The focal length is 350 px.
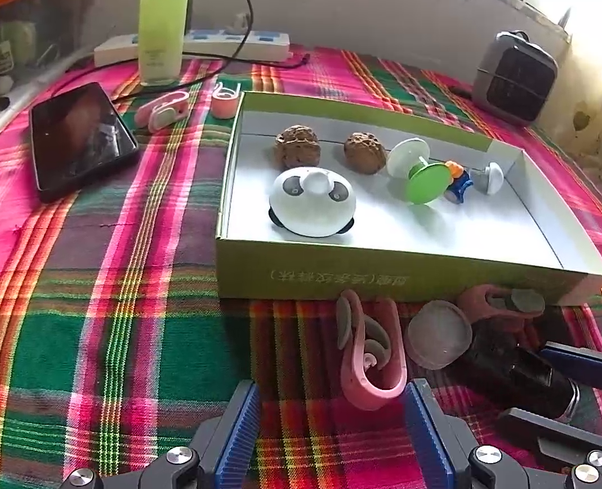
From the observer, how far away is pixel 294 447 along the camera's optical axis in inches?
4.26

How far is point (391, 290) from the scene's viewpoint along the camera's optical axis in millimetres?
149

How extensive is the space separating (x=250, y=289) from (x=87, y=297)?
3.07 inches

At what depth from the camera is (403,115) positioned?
0.238 meters

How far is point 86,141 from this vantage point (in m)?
0.206

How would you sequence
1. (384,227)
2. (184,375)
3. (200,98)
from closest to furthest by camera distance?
1. (184,375)
2. (384,227)
3. (200,98)

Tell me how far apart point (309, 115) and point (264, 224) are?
101mm

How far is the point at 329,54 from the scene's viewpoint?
1.506 feet

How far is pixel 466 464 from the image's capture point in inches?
2.49

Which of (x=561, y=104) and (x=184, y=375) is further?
(x=561, y=104)

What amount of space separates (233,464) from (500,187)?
0.289 metres

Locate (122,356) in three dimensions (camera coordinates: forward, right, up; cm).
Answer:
(12.2, -7.3, -4.2)

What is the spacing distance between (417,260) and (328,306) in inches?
1.75

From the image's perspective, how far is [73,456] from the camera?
90mm

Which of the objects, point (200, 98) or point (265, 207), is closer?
point (265, 207)

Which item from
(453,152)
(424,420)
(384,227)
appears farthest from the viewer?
(453,152)

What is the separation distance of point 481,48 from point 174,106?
61.9 cm

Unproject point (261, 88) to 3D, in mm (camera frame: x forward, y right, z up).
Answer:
(309, -40, 151)

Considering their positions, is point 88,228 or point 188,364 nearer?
point 188,364

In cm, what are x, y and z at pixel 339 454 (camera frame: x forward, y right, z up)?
(10.8, 1.3, -7.5)

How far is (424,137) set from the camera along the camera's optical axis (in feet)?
0.822

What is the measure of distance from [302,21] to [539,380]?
609 millimetres

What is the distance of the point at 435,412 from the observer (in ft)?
0.283
